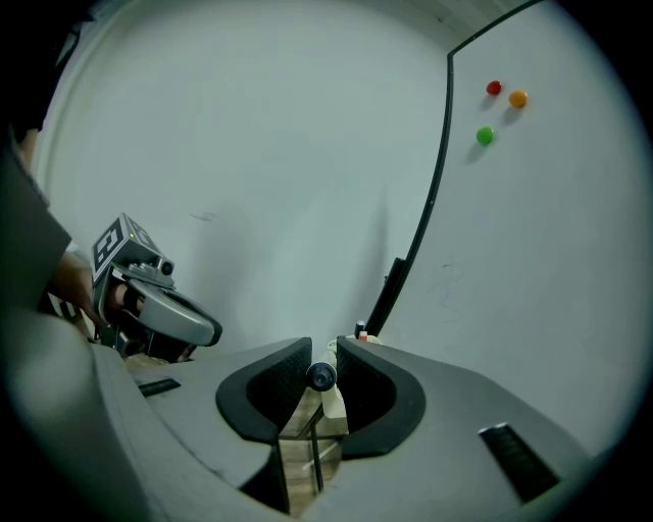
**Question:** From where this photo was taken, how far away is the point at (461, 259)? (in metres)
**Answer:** 0.163

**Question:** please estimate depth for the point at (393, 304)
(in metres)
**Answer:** 0.275

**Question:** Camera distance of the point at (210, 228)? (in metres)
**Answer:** 0.553

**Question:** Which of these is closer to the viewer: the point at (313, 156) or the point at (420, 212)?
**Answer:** point at (313, 156)

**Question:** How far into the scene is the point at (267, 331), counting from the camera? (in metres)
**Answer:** 0.743

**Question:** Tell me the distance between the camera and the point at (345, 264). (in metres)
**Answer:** 0.719

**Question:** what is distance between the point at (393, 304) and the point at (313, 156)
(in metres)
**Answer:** 0.604

